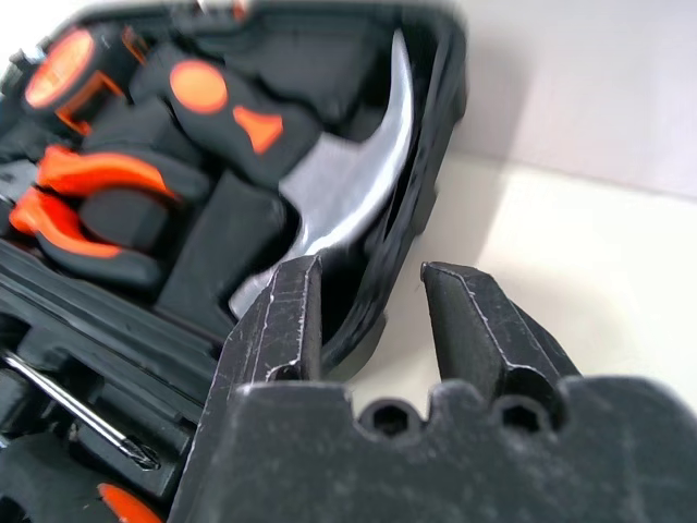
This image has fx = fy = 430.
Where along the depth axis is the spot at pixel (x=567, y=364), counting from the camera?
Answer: In camera coordinates, the spot at pixel (x=567, y=364) has a depth of 6.6 cm.
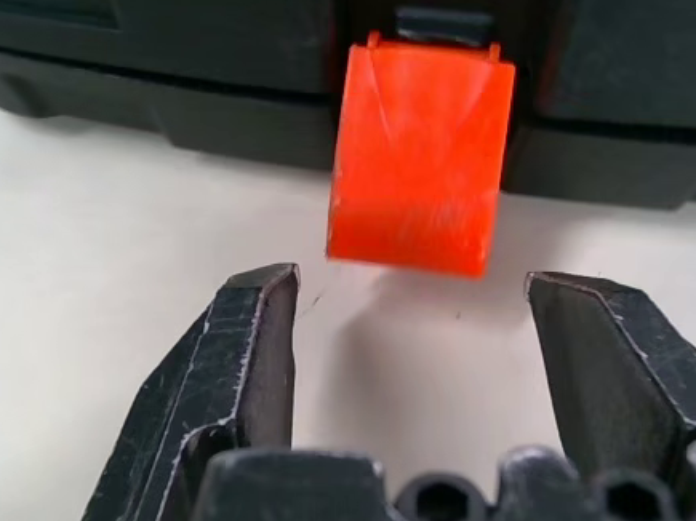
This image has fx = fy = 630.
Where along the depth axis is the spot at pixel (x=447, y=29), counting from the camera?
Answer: In camera coordinates, the spot at pixel (x=447, y=29) has a depth of 10.1 cm.
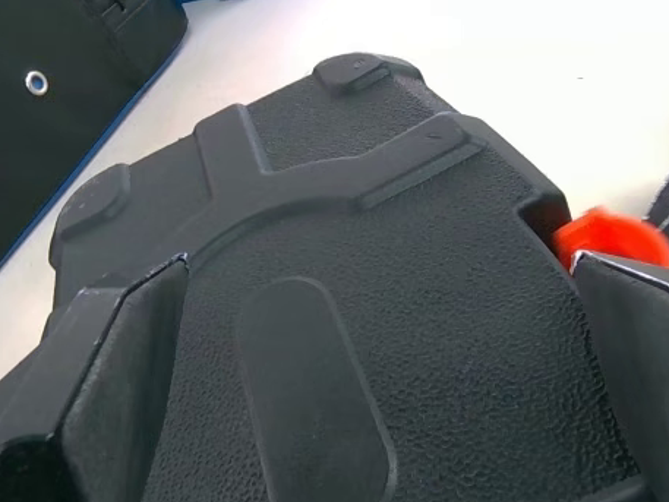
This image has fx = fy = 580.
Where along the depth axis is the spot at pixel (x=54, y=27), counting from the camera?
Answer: In camera coordinates, the spot at pixel (x=54, y=27) has a depth of 32.3 cm.
